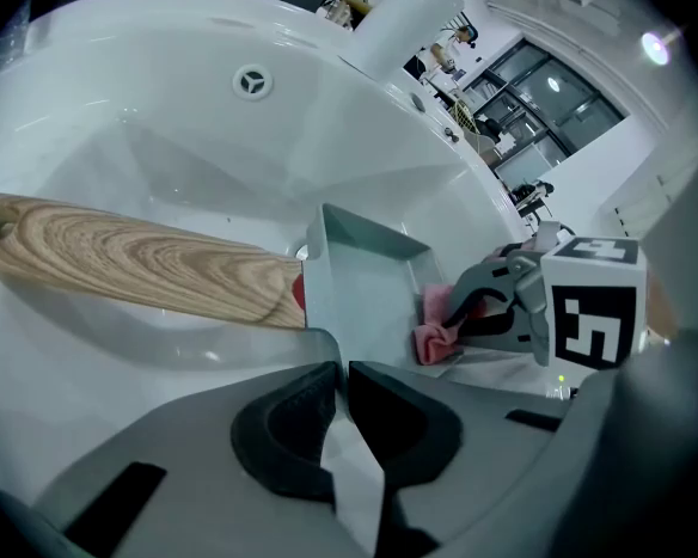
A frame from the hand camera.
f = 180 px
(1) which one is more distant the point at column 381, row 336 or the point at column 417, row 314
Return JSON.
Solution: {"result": "point at column 417, row 314"}
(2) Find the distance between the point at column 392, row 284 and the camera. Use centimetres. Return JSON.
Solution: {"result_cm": 21.6}
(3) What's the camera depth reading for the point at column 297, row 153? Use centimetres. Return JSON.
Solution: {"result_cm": 14.3}
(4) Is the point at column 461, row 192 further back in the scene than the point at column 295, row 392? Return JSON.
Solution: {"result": true}
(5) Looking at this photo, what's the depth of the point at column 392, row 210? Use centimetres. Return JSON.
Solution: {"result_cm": 26.2}
